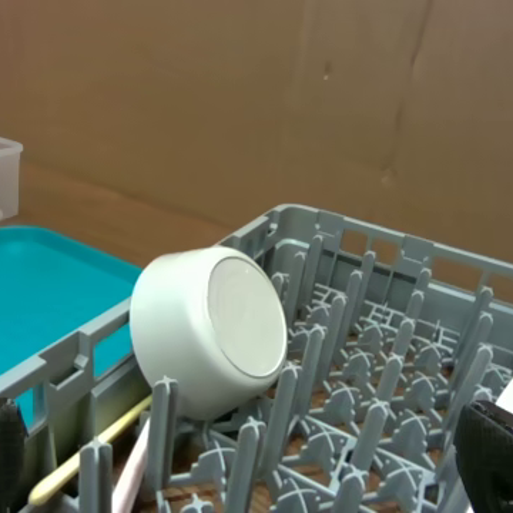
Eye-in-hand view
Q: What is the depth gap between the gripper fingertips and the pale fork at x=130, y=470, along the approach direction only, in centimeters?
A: 11.2 cm
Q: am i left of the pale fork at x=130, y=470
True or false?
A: false
